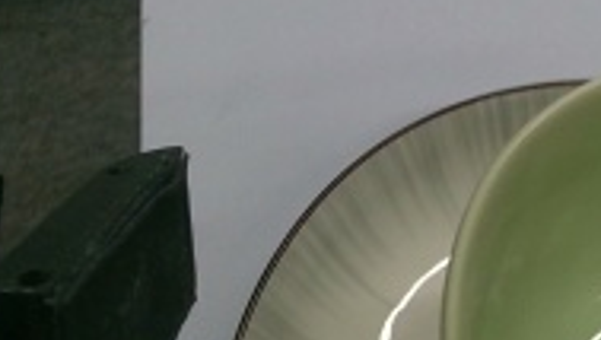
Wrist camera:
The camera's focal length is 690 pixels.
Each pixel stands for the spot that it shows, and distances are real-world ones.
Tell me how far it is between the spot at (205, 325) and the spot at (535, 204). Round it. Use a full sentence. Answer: In the real scene, the spot at (205, 325) and the spot at (535, 204) are separated by 4 in, point to point.
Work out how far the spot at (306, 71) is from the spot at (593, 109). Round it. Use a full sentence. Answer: The 3D distance between the spot at (306, 71) and the spot at (593, 109) comes to 5 in.
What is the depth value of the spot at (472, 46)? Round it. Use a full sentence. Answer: The spot at (472, 46) lies at roughly 9 in from the camera.
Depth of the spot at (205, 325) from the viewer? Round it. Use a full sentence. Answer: The range from the camera to the spot at (205, 325) is 7 in.
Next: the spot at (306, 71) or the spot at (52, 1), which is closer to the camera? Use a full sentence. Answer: For the spot at (306, 71) versus the spot at (52, 1), closer to the camera is the spot at (306, 71).
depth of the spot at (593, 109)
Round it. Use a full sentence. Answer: The distance from the camera to the spot at (593, 109) is 5 in.
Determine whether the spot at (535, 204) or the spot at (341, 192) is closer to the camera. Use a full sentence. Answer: Between the spot at (341, 192) and the spot at (535, 204), the nearer to the camera turns out to be the spot at (535, 204).
